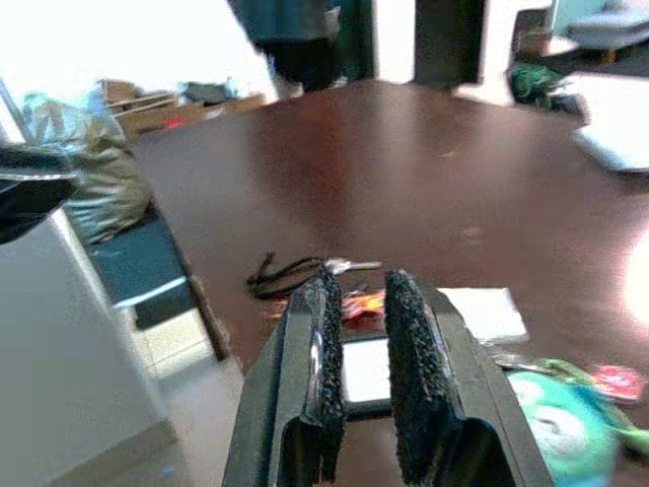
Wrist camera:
In this picture, how far from the camera is the spot at pixel [318, 244]?

About 17.2 in.

In this picture, how far from the camera is the spot at pixel [139, 449]?

It's about 36.4 in away.

From where this photo was taken, how far away is the spot at pixel [531, 101]?

Roughly 32.4 in from the viewpoint.

what is distance of the spot at pixel [388, 253] to the camera

Its depth is about 16.1 in.

Which is nearest the camera out of the spot at pixel [44, 174] and the spot at pixel [599, 380]?

The nearer one is the spot at pixel [44, 174].

Depth of the spot at pixel [264, 287] from the viewer?

It's about 15.1 in away.

